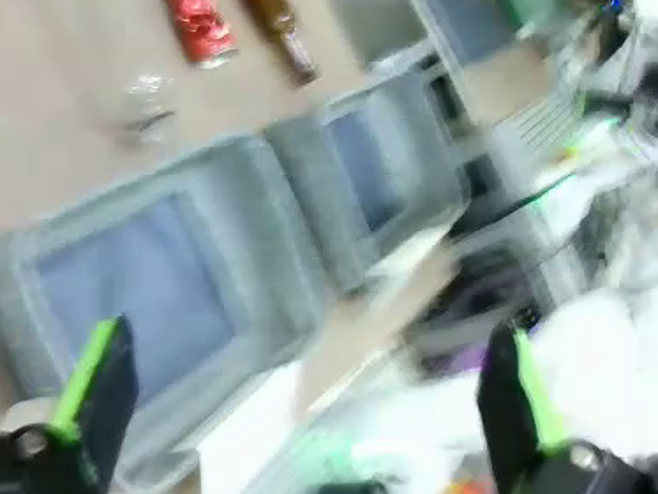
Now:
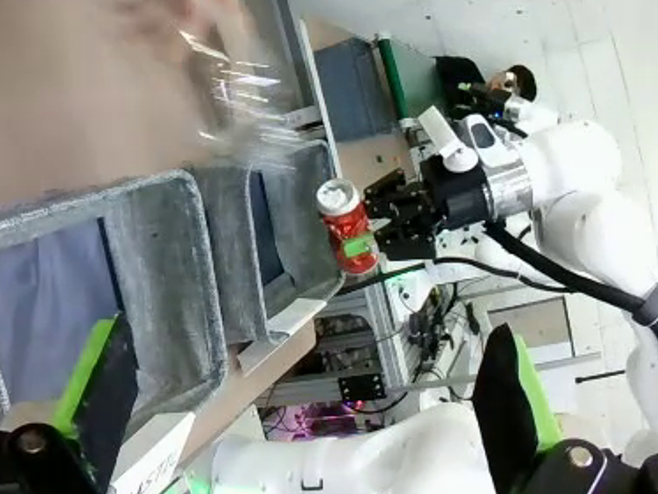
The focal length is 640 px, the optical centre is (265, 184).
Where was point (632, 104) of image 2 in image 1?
out of view
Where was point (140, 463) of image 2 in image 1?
[232, 424]
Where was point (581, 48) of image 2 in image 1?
out of view
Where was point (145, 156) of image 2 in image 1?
[220, 123]
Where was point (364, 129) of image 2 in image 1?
[481, 50]
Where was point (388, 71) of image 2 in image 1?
out of view
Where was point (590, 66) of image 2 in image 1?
out of view
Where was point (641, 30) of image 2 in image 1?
out of view
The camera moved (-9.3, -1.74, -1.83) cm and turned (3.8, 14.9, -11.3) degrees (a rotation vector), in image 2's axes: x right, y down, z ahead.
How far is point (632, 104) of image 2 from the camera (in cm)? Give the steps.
In image 1: out of view, so can't triangulate
Depth ~ 320.5 cm
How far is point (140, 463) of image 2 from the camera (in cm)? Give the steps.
In image 1: (232, 424)
Lens distortion: too large to triangulate
Depth ~ 48.3 cm
